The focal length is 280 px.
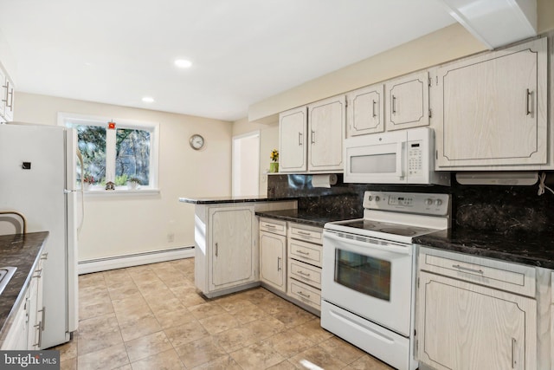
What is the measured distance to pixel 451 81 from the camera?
1993 mm

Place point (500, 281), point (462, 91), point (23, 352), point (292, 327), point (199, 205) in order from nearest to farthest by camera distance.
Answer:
1. point (23, 352)
2. point (500, 281)
3. point (462, 91)
4. point (292, 327)
5. point (199, 205)

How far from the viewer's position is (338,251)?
2.29 metres

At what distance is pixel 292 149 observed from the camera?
130 inches

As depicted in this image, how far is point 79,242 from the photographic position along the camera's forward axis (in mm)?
3836

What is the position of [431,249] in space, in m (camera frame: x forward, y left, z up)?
(1.75, -0.96, -0.40)

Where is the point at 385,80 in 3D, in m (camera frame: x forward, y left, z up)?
(2.41, -0.93, 0.90)

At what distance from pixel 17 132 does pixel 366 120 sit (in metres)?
2.70

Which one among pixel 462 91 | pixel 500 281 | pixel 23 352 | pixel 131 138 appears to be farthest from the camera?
pixel 131 138

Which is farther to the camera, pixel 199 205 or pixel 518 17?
pixel 199 205

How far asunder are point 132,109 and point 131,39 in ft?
7.39

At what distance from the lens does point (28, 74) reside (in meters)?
2.92

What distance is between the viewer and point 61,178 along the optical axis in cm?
211

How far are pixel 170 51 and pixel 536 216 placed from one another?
3.03m

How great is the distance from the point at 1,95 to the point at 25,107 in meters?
1.64

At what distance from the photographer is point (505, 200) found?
1.99m

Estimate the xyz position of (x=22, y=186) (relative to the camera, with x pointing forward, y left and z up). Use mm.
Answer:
(1999, 1804, -12)

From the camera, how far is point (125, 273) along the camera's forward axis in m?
3.86

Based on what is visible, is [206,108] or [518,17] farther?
[206,108]

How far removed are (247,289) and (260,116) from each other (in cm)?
227

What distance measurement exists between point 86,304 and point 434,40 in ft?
12.9

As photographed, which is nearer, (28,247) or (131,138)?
(28,247)

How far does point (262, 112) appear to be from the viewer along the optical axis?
3.88 meters
